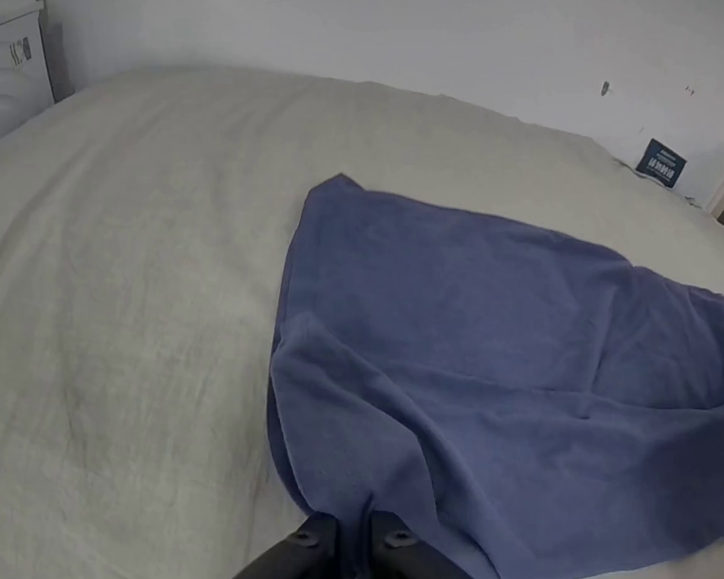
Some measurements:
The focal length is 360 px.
> For this image, determine the depth of point column 664, row 275.
A: 40.7cm
B: 20.0cm
A
> Camera distance of point column 593, row 559?
A: 8.4cm
B: 14.8cm
B
> Give the depth of point column 346, row 350 relative to the camera.
A: 20.7cm
B: 29.0cm
C: 40.7cm
A
> At what distance from the camera does point column 519, row 297 appear?
A: 18.5cm
B: 29.5cm
B
